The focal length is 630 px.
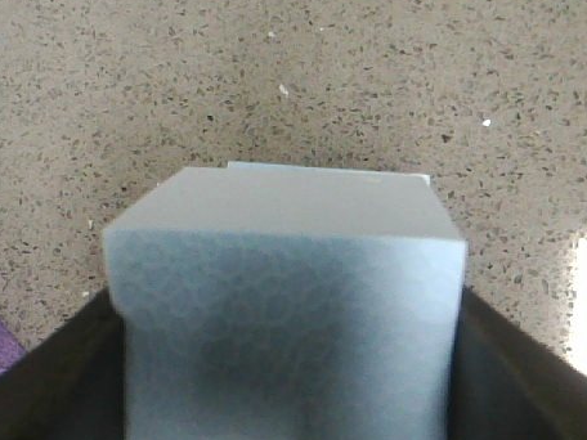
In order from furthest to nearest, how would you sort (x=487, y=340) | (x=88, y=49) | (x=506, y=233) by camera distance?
(x=88, y=49) → (x=506, y=233) → (x=487, y=340)

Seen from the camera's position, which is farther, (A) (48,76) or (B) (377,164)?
(A) (48,76)

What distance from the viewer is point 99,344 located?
0.300 feet

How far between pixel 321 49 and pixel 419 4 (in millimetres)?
42

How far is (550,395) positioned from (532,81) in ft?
0.591

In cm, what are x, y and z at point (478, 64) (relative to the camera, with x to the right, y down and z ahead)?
(7.0, -5.9, 23.8)

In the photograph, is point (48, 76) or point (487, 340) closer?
point (487, 340)

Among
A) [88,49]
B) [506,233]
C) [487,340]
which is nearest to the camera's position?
[487,340]

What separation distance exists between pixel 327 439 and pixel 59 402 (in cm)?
4.5

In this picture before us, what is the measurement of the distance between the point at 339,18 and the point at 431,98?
1.97 inches

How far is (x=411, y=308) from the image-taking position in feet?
0.325

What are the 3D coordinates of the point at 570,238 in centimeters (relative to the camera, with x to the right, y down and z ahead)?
(9.7, 0.6, 22.5)

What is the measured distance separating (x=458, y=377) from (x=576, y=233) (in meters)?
0.145

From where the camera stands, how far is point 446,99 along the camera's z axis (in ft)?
0.783

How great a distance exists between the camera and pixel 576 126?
0.229 metres

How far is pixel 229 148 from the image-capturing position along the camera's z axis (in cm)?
25.3

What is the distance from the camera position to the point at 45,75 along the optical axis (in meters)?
0.273

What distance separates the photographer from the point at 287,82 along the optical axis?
25.1cm

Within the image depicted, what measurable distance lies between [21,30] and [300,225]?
23.3 centimetres

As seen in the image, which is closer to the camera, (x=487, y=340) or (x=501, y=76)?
(x=487, y=340)

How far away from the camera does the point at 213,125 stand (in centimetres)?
25.5

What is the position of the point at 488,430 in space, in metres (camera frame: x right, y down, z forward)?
(0.027, 0.029, 0.090)

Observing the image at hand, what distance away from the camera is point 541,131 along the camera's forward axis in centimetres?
23.1
